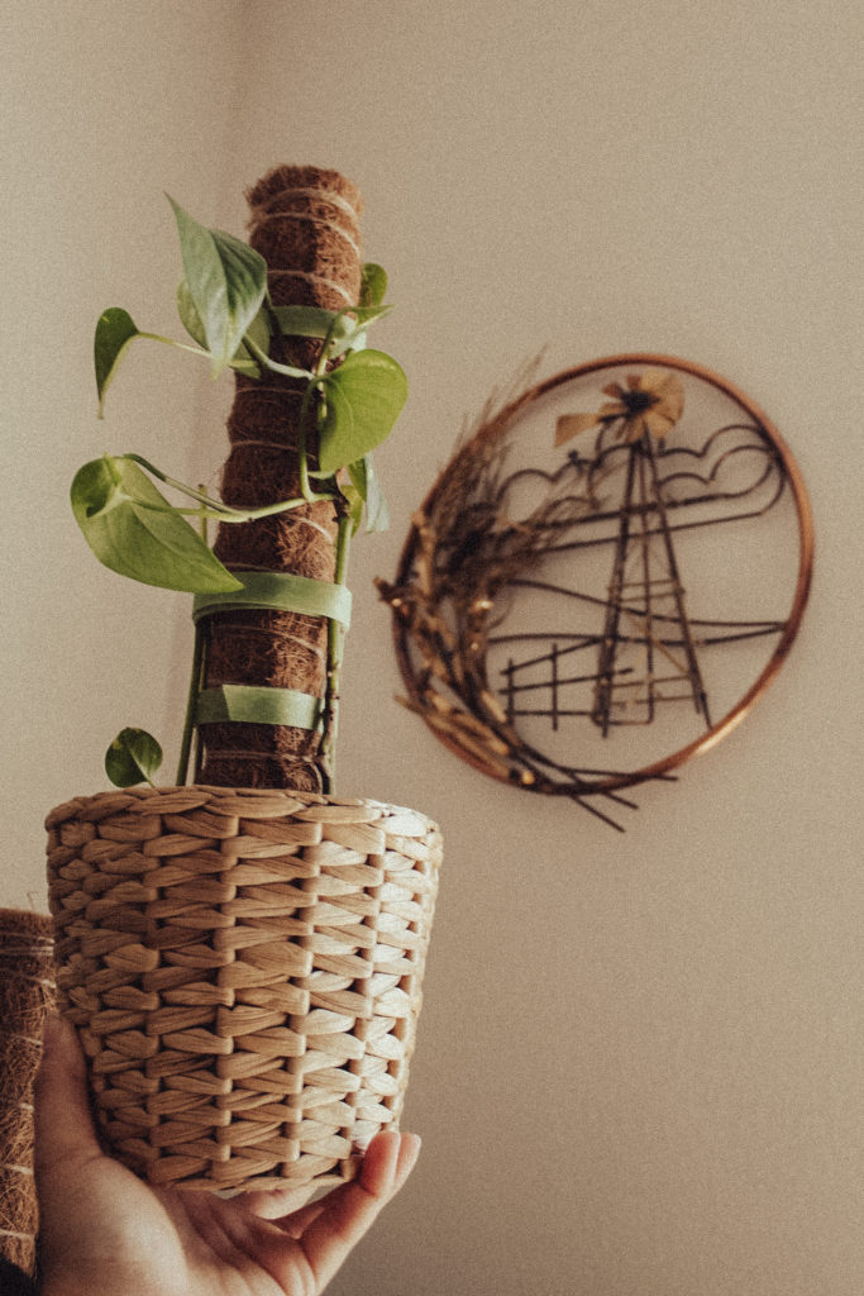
which one closer to camera, the woven rattan basket seen at (240, 976) or the moss pole wrapped with twine seen at (263, 477)? -> woven rattan basket
Which of the plant stem seen at (334, 662) and pixel (497, 882) is the camera farther from? -> pixel (497, 882)
Tell me: pixel (106, 119) or the green plant tie seen at (278, 596), which is nearer the camera? -> green plant tie seen at (278, 596)
